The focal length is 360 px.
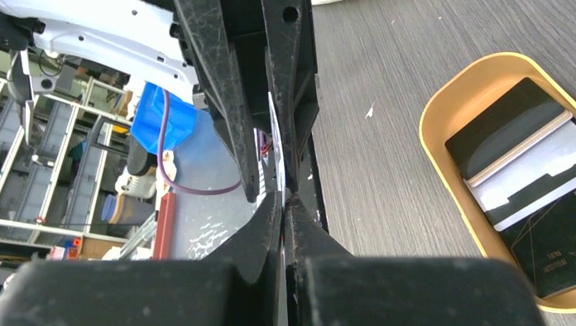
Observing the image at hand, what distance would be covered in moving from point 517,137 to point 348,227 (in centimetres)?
19.7

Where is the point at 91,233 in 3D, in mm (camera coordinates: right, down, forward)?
(-1944, 699, 3537)

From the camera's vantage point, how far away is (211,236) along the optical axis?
0.666 m

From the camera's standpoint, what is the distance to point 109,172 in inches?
154.04

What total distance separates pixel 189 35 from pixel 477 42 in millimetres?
298

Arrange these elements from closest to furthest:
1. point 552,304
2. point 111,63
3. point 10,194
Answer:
point 552,304 < point 111,63 < point 10,194

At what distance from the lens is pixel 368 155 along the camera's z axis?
1.362ft

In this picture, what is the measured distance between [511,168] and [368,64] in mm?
239

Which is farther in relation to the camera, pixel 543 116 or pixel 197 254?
pixel 197 254

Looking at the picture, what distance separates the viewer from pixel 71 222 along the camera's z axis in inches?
141.22

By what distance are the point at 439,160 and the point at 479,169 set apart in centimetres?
3.2

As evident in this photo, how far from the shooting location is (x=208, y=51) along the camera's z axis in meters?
0.161

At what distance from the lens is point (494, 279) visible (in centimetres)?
3.3

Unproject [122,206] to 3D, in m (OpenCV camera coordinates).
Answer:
(-1.635, 0.427, 3.527)

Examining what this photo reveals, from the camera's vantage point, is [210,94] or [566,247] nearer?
[210,94]

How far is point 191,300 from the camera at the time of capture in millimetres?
32

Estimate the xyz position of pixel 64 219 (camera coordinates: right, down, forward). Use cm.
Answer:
(-223.7, 56.8, 358.0)

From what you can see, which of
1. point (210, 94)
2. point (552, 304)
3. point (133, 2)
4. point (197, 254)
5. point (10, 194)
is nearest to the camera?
point (210, 94)

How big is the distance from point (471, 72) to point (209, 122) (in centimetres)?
64.3

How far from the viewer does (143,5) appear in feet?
0.997

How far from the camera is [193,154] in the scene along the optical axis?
873 mm

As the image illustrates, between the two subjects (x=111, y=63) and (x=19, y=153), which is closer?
(x=111, y=63)

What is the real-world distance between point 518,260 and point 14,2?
45.8cm
